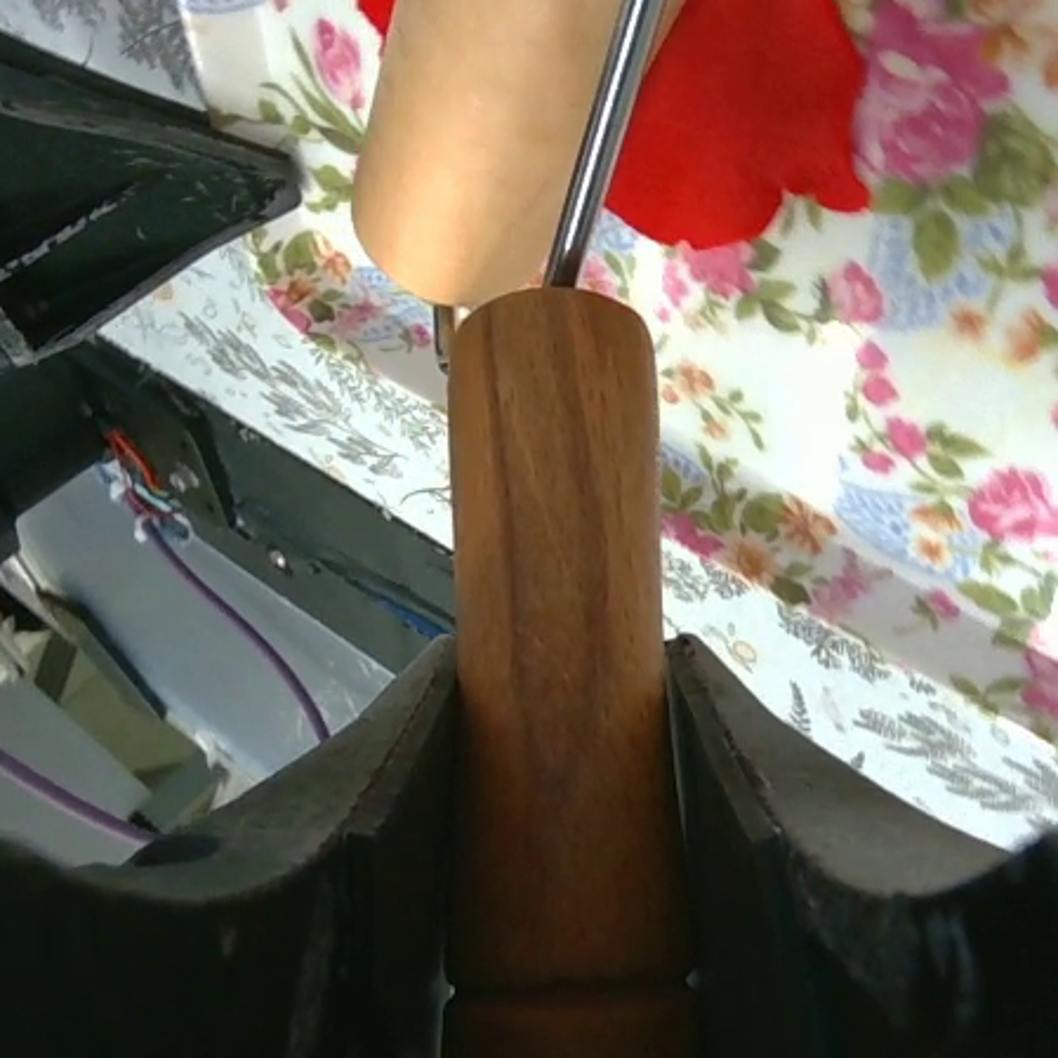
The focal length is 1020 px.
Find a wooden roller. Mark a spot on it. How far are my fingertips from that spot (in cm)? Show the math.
Where the fingertips would meet: at (572, 650), depth: about 14.9 cm
Wooden roller: at (571, 955), depth: about 10.5 cm
Forward = object depth - fingertip depth = 10.5 - 14.9 = -4.4 cm
Right of the fingertips: about 0.0 cm
Down from the fingertips: about 2.6 cm
Distance = sqrt(forward^2 + right^2 + down^2) = sqrt((-4.4)^2 + 0.0^2 + 2.6^2) = 5.1 cm
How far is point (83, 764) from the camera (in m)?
2.36
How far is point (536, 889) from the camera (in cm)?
10.7
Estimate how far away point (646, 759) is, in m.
0.12
